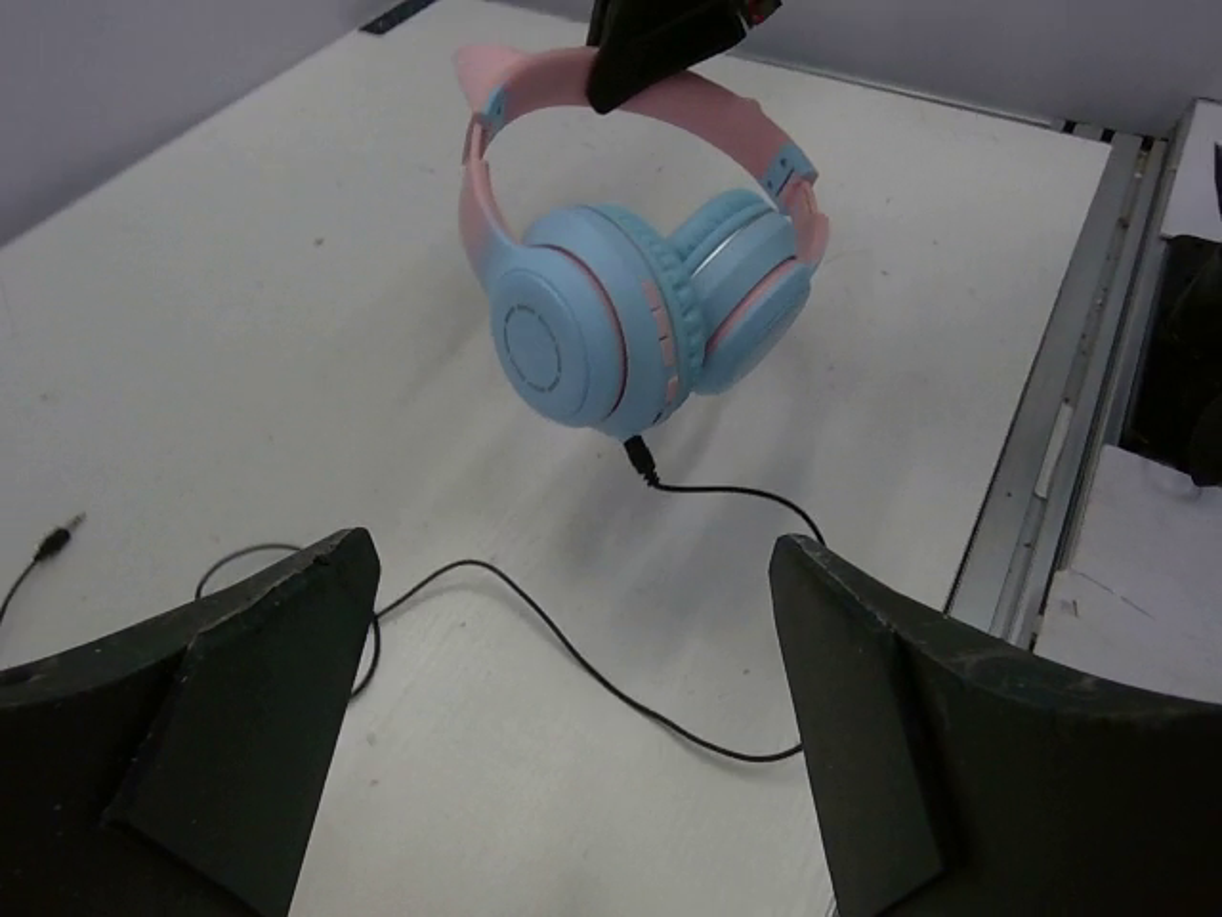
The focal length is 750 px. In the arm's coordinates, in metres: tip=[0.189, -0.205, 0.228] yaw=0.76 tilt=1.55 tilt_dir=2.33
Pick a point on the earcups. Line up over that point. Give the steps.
Earcups: at (583, 333)
Where the gripper would land: (611, 815)
Error right in the picture ≈ -0.003 m
Error up in the picture ≈ 0.115 m
Picture right, in the arm's axes = (cos(yaw), sin(yaw)) = (cos(0.76), sin(0.76)) = (0.725, 0.689)
Picture up, in the arm's axes = (-sin(yaw), cos(yaw)) = (-0.689, 0.725)
Move = error right · picture right + error up · picture up = -0.003 · (0.725, 0.689) + 0.115 · (-0.689, 0.725) = (-0.081, 0.081) m
Target = tip + move = (0.189, -0.205) + (-0.081, 0.081) = (0.108, -0.124) m
Length of the move = √((-0.081)² + 0.081²) = 0.115 m
Already lined up (within 0.02 m)? 0.115 ≥ 0.02, so no
